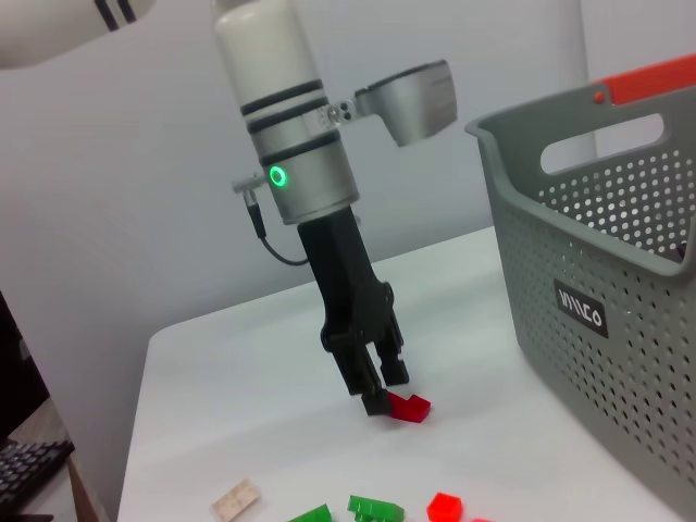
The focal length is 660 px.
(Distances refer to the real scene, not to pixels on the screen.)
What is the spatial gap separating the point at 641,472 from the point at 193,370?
0.43 meters

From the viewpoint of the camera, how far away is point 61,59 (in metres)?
0.71

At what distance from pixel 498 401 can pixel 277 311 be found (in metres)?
0.32

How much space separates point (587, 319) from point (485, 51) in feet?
1.67

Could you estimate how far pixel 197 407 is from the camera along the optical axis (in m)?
0.59

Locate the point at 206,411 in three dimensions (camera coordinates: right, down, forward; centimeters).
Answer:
(-13.1, 13.1, 58.2)

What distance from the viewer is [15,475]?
884mm

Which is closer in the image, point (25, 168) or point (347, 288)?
point (347, 288)

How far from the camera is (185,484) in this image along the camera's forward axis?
49.4cm

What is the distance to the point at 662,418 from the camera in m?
0.34

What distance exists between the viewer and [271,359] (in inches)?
25.23

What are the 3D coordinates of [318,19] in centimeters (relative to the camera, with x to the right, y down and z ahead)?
(-4.2, -27.8, 75.5)

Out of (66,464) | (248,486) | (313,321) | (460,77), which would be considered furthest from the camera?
(66,464)

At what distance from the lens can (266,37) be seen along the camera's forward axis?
381 mm

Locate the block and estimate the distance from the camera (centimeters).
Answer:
[412, 408], 49.3 centimeters

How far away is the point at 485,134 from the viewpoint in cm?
44.8

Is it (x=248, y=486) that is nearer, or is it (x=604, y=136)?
(x=248, y=486)

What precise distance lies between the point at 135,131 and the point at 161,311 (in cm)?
22.0
